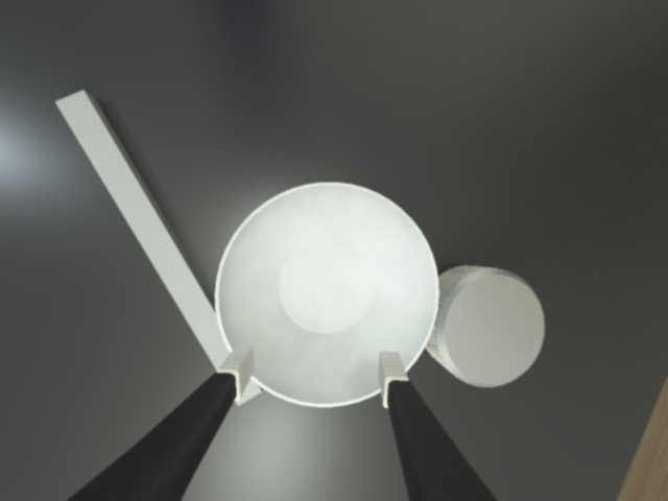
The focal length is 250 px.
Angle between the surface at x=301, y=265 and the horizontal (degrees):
0
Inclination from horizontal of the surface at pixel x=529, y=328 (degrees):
0
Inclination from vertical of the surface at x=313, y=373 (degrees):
42
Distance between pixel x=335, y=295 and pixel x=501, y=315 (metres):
0.12
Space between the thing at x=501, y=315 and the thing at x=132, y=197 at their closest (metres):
0.13
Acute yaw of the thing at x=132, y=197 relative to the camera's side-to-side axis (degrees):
61
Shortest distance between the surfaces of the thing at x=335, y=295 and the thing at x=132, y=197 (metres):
0.03
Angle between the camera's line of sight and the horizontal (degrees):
83
